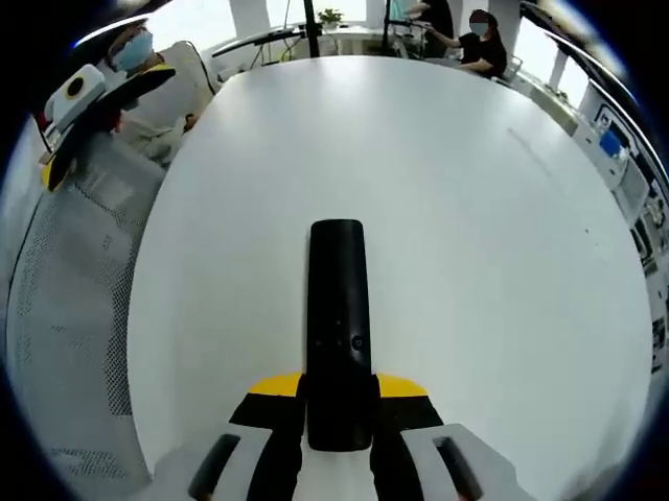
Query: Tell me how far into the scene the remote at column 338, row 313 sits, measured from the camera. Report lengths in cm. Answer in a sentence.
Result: Relative to the camera, the remote at column 338, row 313 sits at a depth of 12.0 centimetres.
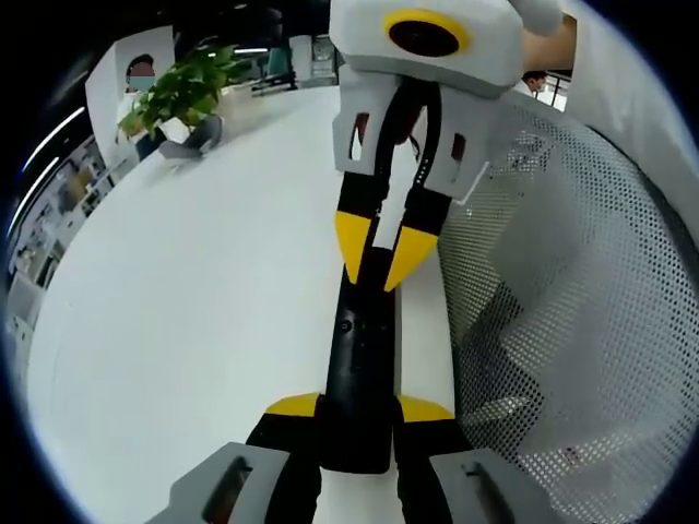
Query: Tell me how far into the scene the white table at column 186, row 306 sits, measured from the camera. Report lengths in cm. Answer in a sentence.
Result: Relative to the camera, the white table at column 186, row 306 sits at a depth of 16.3 centimetres.
